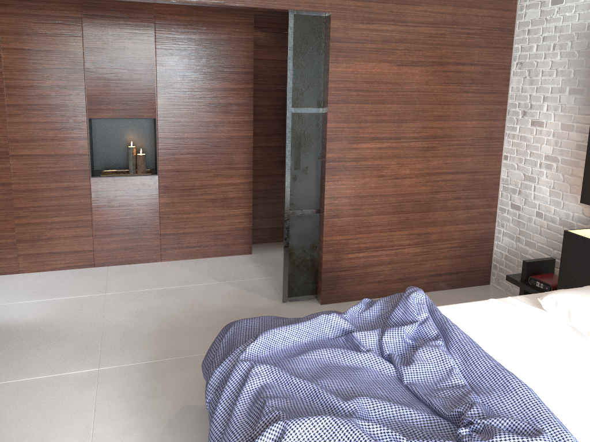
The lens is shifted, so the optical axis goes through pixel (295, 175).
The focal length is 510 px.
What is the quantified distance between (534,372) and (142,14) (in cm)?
374

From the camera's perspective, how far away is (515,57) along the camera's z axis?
12.8ft

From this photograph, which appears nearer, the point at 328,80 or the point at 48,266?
the point at 328,80

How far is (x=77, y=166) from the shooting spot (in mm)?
4249

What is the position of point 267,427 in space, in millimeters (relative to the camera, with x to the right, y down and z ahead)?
(-83, 770, 1551)

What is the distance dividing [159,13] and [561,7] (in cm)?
304

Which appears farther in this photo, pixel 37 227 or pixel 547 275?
pixel 37 227

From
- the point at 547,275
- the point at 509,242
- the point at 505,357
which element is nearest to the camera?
the point at 505,357

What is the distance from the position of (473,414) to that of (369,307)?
3.00 ft

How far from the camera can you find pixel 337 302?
3.84 metres

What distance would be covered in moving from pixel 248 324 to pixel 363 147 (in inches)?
68.6

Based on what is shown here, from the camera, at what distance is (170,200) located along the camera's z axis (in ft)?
14.9

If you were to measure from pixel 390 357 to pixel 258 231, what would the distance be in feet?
10.4

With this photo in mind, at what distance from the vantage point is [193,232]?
4.65 metres

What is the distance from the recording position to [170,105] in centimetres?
439

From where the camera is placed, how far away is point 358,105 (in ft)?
11.8

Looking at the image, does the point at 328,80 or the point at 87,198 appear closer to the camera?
the point at 328,80

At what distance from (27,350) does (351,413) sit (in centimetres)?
230

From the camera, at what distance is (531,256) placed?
3808mm

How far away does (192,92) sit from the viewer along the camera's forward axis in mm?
4427

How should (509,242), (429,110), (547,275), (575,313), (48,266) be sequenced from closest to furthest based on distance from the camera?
(575,313) < (547,275) < (429,110) < (509,242) < (48,266)

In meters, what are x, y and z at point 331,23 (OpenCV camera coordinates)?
(0.25, -1.03, 3.43)

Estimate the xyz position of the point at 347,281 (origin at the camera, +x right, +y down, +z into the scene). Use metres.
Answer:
(0.39, 0.80, 3.83)
